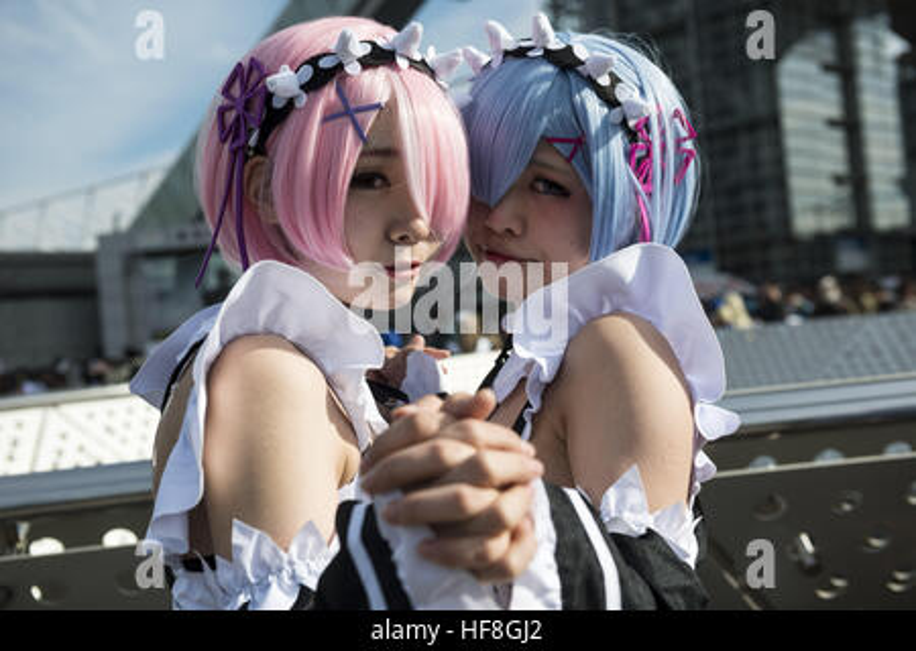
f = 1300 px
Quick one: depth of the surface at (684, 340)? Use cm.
about 109.1 cm
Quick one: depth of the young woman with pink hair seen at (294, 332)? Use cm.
about 105.8 cm
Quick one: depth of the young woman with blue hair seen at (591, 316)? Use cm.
about 109.5 cm
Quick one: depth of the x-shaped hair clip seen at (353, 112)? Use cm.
about 115.5 cm
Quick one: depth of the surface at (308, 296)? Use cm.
about 106.4 cm
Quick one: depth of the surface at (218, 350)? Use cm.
about 103.4 cm
